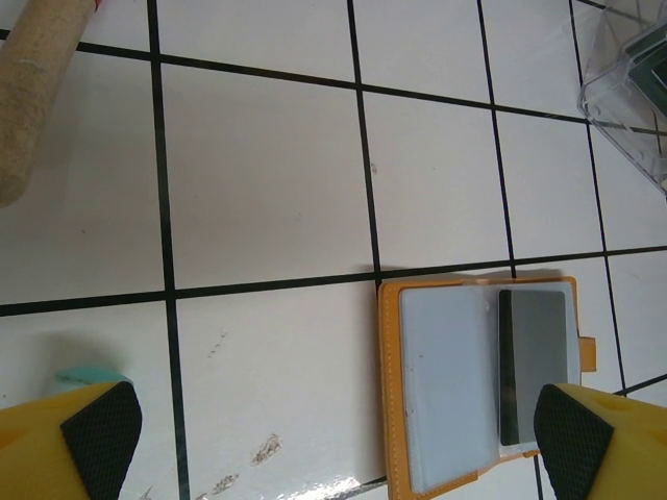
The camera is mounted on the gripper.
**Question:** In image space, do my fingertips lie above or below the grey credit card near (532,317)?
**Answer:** below

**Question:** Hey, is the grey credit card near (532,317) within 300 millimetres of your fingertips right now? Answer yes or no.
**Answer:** yes

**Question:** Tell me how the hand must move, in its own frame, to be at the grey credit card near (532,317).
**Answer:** right by 114 millimetres, down by 67 millimetres and forward by 128 millimetres

